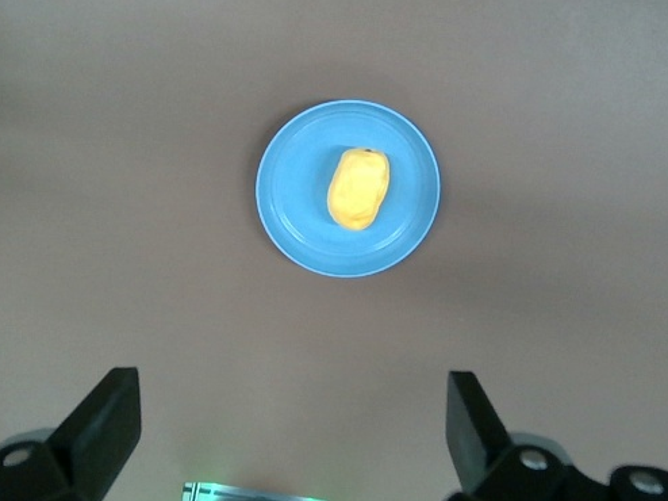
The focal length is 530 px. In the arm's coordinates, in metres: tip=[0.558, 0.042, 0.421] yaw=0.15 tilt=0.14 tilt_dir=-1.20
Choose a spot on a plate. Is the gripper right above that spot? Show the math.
Plate: pixel (300, 159)
Going straight down, the gripper lands at: (307, 152)
Error right in the image ≈ -0.007 m
Error up in the image ≈ -0.007 m
Image right, in the arm's axes = (cos(yaw), sin(yaw)) = (cos(0.15), sin(0.15)) = (0.989, 0.149)
Image up, in the arm's axes = (-sin(yaw), cos(yaw)) = (-0.149, 0.989)
Move = error right * image right + error up * image up = -0.007 * (0.989, 0.149) + (-0.007) * (-0.149, 0.989) = (-0.006, -0.008) m
New position = tip + move = (0.558, 0.042) + (-0.006, -0.008) = (0.552, 0.034) m
Length of the move = sqrt((-0.006)^2 + (-0.008)^2) = 0.010 m
Lined up (within 0.02 m)? 0.010 < 0.02, so yes
